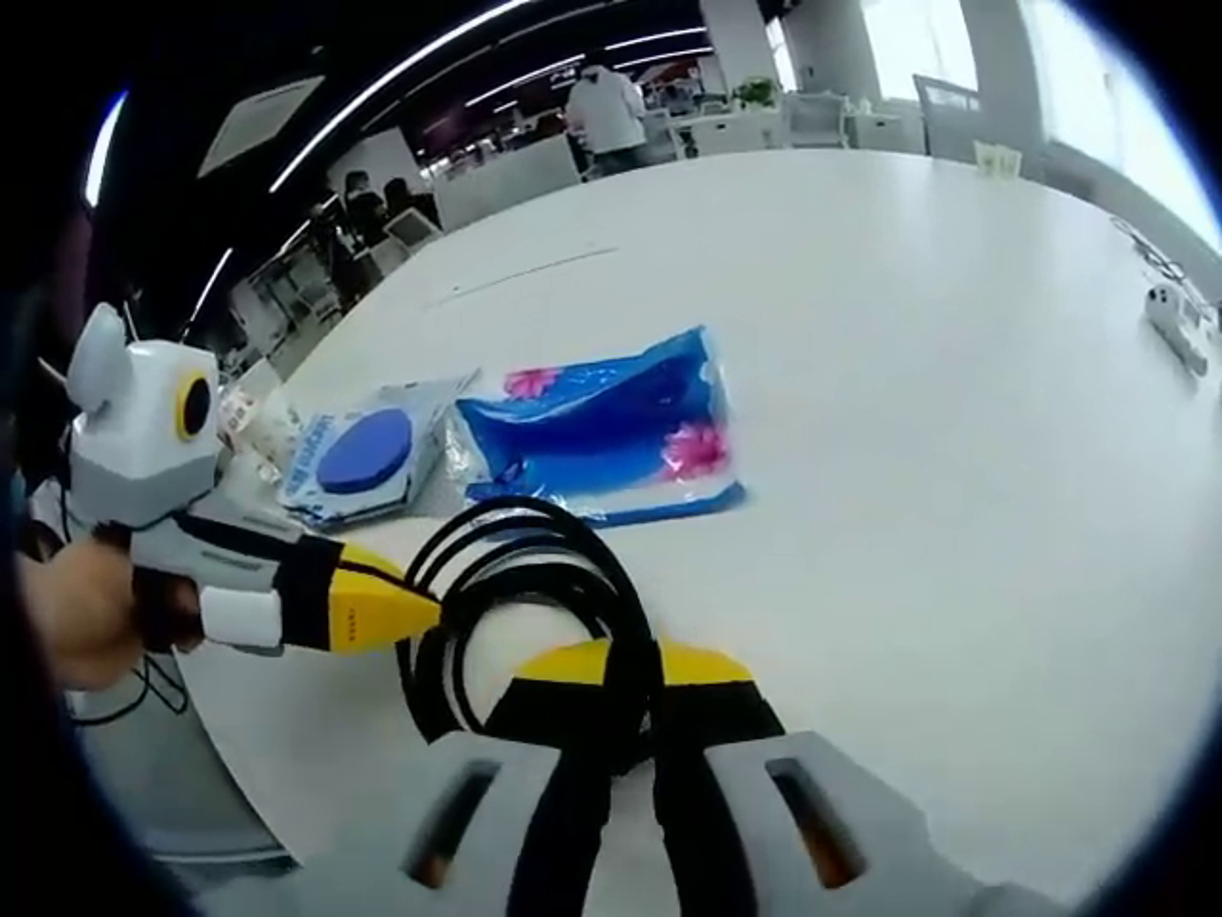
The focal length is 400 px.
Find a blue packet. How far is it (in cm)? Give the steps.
Pixel: (621, 440)
Edge pixels: (468, 477), (724, 415)
Size in pixels = sqrt((724 - 468)^2 + (477 - 415)^2) = 263 px
Actual size ≈ 12.7 cm
Distance from the camera = focal length * actual size / size in pixels = 400 * 12.7 / 263 = 19.3 cm
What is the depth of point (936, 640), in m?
0.098
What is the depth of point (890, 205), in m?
0.331
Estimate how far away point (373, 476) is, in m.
0.231
